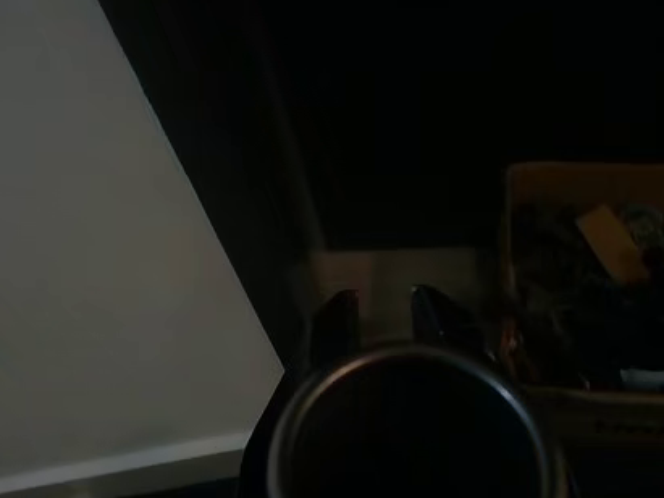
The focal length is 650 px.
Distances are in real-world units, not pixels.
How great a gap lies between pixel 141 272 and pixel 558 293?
1.335 feet

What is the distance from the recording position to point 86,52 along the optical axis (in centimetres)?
32.4

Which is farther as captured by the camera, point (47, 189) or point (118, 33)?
point (47, 189)

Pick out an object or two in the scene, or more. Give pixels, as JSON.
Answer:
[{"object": "round metal ring", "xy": [414, 487]}]

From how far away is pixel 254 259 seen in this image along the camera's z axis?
1.415 ft

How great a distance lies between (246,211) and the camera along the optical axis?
40.0 centimetres

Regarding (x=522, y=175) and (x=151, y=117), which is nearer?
(x=151, y=117)

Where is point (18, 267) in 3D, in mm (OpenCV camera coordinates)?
(-218, 13, 452)

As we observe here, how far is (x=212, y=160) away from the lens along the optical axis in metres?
0.367

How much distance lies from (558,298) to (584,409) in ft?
0.419

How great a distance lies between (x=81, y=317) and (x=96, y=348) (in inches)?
1.72

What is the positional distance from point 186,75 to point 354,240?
16.99 inches

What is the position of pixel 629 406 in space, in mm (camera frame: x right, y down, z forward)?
(251, 133, 535)

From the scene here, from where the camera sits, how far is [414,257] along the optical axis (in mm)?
751

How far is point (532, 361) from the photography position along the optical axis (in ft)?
2.012

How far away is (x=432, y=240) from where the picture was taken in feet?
2.421

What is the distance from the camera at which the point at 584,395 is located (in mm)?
537
